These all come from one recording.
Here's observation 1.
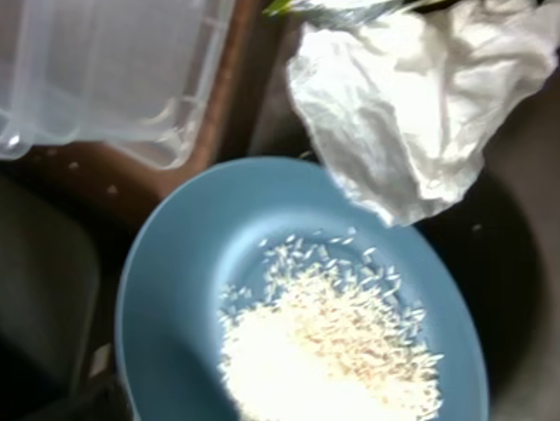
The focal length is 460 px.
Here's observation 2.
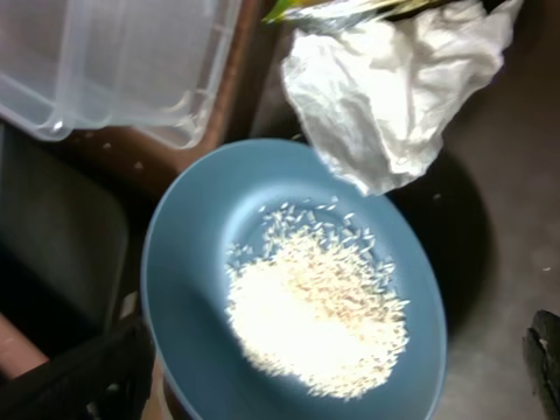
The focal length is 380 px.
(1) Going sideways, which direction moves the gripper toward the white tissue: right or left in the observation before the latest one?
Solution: right
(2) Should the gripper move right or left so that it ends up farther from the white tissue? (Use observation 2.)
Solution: left
